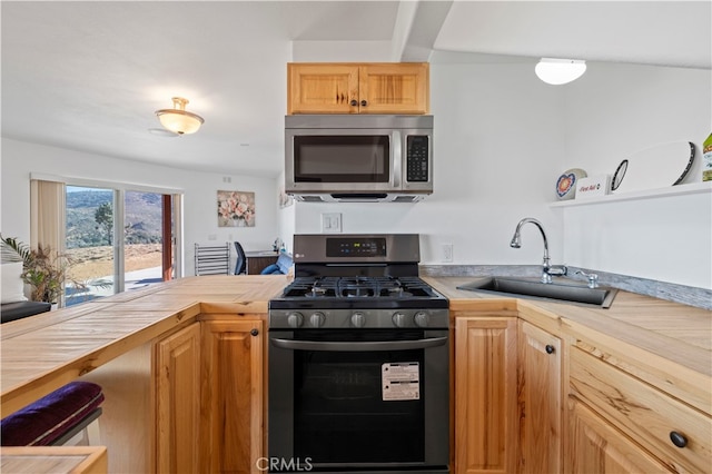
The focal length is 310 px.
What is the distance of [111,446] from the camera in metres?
1.01

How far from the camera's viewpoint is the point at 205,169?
576 centimetres

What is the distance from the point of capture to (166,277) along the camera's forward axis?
5.59 meters

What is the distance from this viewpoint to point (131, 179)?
4953 mm

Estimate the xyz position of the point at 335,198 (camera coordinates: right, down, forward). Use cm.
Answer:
(-12, -22, 176)

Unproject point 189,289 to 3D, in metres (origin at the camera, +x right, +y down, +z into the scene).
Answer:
(-0.84, 0.27, 1.55)

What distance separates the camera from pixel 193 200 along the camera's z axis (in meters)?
5.82

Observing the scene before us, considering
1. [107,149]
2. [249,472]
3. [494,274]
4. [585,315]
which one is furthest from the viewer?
[107,149]

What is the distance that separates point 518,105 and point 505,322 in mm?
1378

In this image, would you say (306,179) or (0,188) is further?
(0,188)

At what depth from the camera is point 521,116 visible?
189cm

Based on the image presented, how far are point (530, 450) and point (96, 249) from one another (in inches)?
227

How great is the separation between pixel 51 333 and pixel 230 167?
5.11m

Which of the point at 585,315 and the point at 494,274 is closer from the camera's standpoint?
the point at 585,315

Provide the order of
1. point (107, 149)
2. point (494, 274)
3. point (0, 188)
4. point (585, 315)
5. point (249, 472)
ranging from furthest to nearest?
point (107, 149) > point (0, 188) > point (494, 274) > point (249, 472) > point (585, 315)

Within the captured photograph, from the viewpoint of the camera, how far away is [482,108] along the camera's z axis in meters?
1.89

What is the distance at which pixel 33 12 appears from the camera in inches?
62.4

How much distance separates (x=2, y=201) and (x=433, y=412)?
17.0ft

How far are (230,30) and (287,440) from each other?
2092 mm

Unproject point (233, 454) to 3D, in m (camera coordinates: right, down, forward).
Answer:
(-0.51, 0.90, 1.26)

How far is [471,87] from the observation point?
6.21 ft

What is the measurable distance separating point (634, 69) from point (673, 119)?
33 centimetres

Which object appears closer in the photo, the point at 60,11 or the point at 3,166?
the point at 60,11
